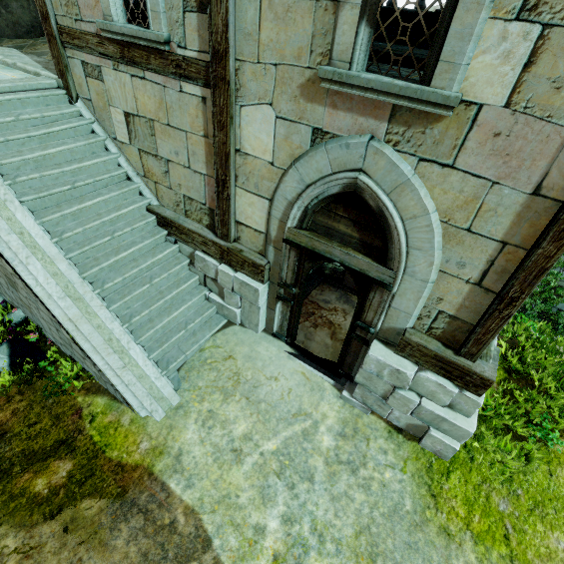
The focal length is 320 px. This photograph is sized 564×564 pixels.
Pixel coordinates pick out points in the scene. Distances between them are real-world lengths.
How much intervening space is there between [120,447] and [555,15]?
6.94 m

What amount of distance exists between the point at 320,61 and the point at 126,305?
4857 mm

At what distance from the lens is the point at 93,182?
5976 mm

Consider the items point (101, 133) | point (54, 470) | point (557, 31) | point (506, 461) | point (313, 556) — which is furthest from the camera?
point (101, 133)

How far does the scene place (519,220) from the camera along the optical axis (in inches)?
126

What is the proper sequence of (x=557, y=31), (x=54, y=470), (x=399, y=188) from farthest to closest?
(x=54, y=470) > (x=399, y=188) > (x=557, y=31)

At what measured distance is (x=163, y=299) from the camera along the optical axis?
19.9 ft

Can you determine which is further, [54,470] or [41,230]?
[41,230]

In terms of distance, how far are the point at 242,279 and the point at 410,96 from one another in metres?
3.79

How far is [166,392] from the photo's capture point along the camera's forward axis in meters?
5.48

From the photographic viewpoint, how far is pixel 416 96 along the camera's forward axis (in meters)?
3.04

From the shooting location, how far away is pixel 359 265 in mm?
4437

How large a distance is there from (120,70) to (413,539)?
835 cm

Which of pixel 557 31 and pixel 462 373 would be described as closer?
pixel 557 31

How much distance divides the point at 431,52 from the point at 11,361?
7.41 meters

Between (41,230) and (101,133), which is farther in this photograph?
(101,133)

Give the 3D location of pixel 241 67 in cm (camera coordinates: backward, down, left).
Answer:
(-403, -277, 52)

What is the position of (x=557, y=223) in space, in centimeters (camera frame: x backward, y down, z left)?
(-296, -57, -262)

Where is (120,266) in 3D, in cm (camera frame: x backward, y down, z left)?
(-593, -31, 296)

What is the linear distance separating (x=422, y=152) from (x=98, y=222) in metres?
5.41

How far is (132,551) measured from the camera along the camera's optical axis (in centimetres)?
410

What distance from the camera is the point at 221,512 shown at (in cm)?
447

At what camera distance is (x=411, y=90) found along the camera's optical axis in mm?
3034
